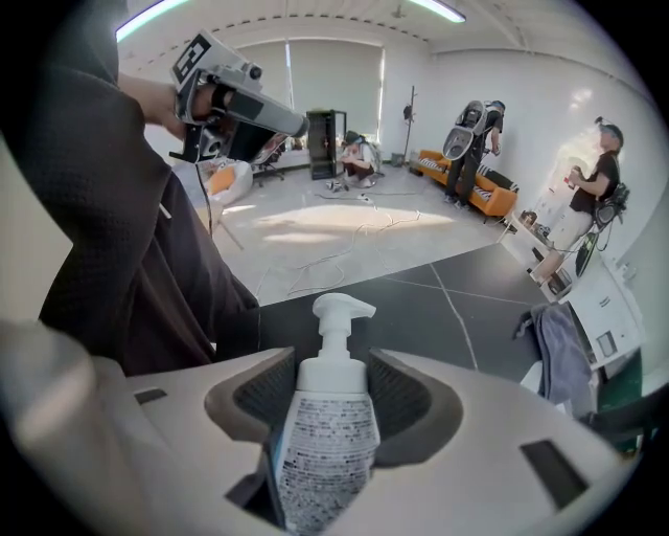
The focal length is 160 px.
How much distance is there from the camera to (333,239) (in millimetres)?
1433

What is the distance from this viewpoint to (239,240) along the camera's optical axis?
1437mm

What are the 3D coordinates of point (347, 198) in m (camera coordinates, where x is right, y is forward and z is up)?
(0.172, 1.951, 0.920)

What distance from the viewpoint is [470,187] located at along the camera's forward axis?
1.647 metres

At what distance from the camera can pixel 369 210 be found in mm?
1759

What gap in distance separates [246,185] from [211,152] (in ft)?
8.181

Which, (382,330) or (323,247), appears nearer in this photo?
(382,330)

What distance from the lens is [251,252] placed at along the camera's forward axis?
1.317m

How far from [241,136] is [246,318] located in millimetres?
213

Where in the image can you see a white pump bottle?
(329, 420)

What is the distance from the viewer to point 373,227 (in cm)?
155.3

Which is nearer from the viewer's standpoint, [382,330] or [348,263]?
[382,330]

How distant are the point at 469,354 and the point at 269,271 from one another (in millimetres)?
1249

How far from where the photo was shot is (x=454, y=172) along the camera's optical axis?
1774 millimetres

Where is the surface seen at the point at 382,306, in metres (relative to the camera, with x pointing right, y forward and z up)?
(0.048, 0.153, -0.037)

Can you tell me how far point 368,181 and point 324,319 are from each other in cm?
246.4

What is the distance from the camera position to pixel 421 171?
2479 millimetres
